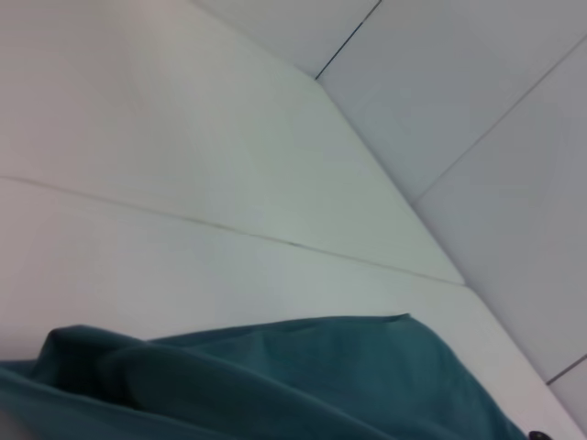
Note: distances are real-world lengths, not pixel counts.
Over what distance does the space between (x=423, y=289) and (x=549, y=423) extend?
238mm

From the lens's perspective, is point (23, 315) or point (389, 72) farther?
point (389, 72)

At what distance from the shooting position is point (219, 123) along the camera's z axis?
2.293 feet

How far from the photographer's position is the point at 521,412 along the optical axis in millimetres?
708

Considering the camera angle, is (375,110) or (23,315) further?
(375,110)

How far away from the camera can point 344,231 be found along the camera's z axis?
73.3 centimetres

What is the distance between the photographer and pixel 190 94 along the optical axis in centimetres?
70.1

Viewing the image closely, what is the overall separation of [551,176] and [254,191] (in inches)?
21.60

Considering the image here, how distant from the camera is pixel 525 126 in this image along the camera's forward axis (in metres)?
0.96

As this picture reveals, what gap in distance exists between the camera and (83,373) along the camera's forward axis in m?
0.28

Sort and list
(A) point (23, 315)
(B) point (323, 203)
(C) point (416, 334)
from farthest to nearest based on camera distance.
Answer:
1. (B) point (323, 203)
2. (C) point (416, 334)
3. (A) point (23, 315)

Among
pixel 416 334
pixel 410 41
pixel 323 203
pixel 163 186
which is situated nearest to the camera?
pixel 163 186

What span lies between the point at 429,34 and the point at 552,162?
14.41 inches

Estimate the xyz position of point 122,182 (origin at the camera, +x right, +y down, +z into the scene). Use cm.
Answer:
(-13.6, -3.4, 46.3)

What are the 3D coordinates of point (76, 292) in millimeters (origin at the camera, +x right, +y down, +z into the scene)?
(-130, 42, 346)

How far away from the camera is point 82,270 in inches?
14.26

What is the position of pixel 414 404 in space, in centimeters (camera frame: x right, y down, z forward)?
(11.3, 16.1, 50.2)

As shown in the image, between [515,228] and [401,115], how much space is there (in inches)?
12.99

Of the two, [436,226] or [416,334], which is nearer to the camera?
[416,334]

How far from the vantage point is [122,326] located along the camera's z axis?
0.35 metres

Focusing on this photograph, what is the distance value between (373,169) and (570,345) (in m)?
0.45

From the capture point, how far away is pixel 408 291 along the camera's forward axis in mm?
740

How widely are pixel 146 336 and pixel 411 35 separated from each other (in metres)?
0.96
